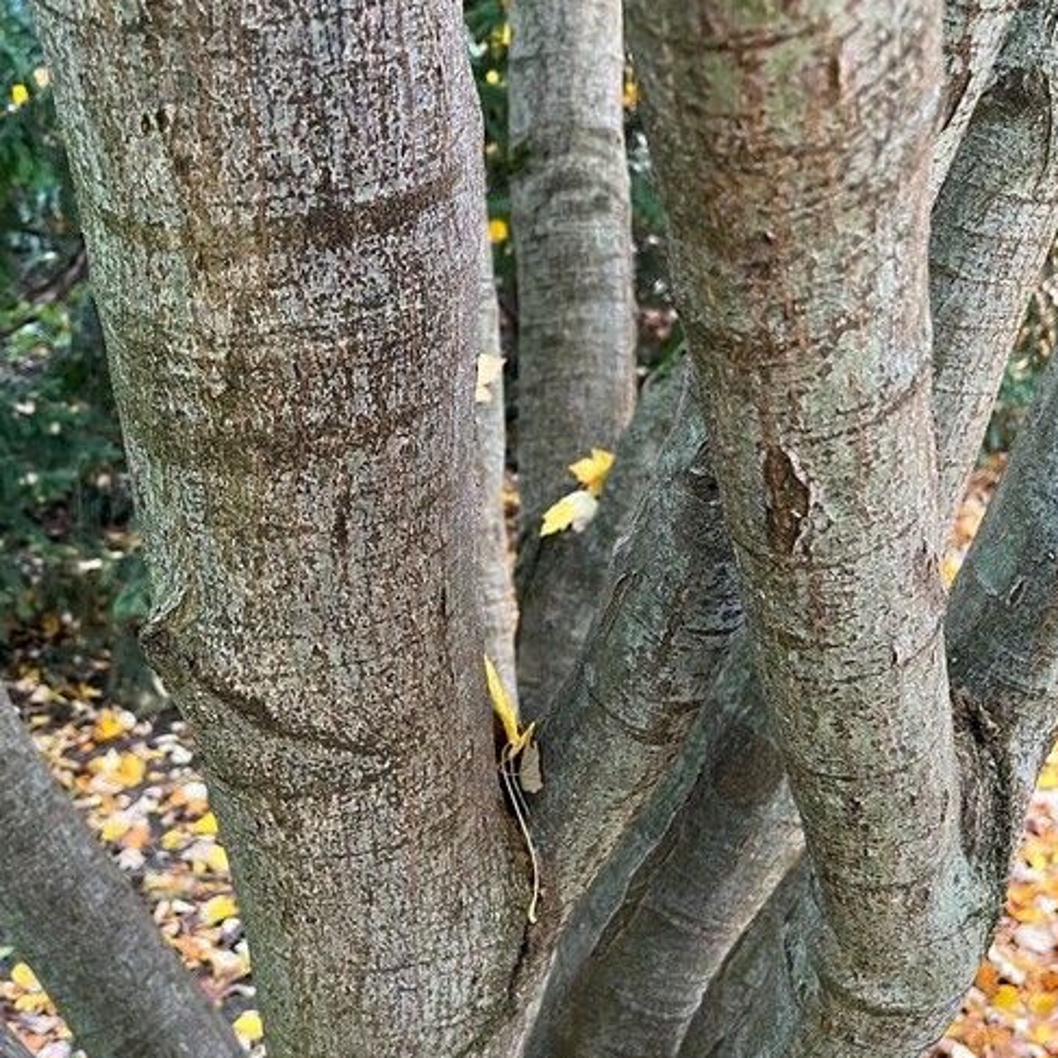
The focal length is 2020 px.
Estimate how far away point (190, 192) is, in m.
0.724
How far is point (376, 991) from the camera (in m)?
0.920
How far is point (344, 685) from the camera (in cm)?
82.4
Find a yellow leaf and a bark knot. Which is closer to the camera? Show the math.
Yellow leaf: at (505, 709), depth ≈ 95.9 cm
Bark knot: at (785, 500), depth ≈ 71.6 cm
Depths: 71.6 < 95.9
Answer: bark knot
